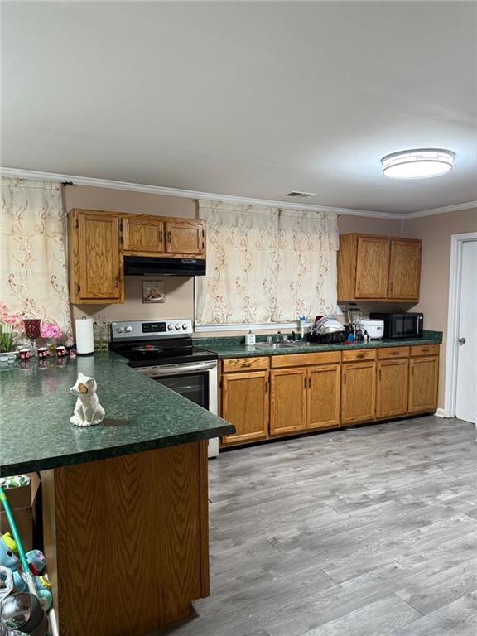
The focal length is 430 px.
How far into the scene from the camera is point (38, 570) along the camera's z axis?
5.85ft

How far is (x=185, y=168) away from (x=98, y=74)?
1.48 meters

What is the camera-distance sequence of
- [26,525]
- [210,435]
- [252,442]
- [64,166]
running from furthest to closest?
[252,442], [64,166], [26,525], [210,435]

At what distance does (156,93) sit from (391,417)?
4109 millimetres

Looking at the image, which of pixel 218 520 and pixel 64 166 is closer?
pixel 218 520

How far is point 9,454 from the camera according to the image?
1415 mm

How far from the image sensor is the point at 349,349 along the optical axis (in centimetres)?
445

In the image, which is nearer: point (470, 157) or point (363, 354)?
point (470, 157)

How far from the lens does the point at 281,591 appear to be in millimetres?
2096

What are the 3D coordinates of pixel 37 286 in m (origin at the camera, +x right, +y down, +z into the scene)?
(-1.65, -0.26, 3.54)

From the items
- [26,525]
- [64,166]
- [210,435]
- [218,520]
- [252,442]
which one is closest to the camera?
[210,435]

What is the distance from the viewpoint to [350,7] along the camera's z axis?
142 centimetres

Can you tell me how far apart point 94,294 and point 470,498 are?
3.20 meters

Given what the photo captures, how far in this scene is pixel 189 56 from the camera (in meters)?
1.74

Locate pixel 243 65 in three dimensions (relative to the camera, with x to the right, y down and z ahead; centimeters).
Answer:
(2, -105, 179)

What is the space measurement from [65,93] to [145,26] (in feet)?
2.39

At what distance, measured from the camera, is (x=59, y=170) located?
3418mm

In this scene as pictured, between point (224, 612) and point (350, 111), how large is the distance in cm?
252

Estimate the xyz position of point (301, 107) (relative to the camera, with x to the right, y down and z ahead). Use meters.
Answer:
(0.32, -1.08, 2.21)

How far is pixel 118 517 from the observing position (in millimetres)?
1740

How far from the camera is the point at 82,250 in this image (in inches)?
136

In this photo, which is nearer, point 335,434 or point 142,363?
point 142,363

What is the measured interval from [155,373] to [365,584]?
2050 mm
